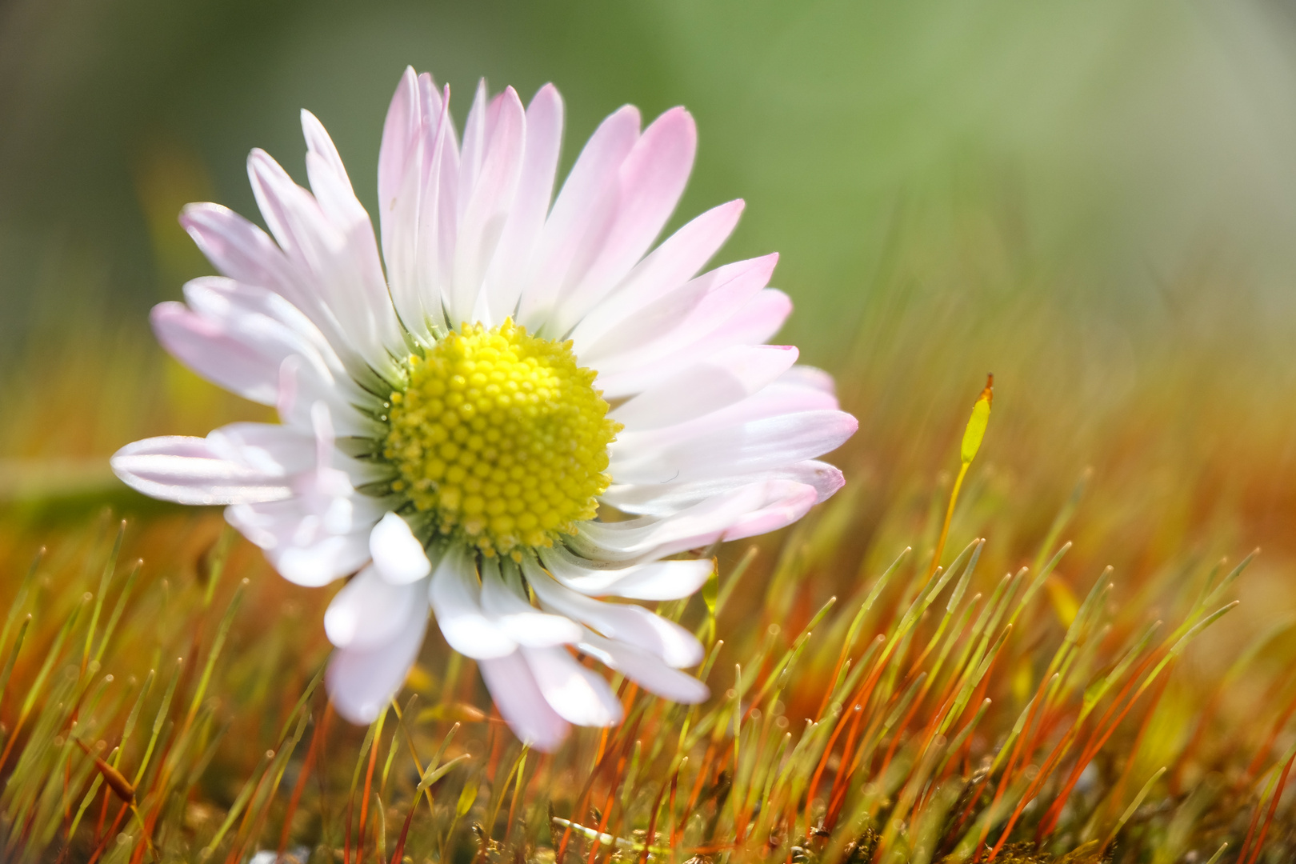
Prompt: Give your best guess for how wide the daisy flower is. Give it in millimeters. Digits only.
Response: 20

Prompt: depth from camera for the white flower petal near (412, 198)
Give it in millimeters. Digits only.
Response: 30

Prompt: The pink-tipped petal near (731, 447) — depth (millimeters)? Digits only.
Response: 33

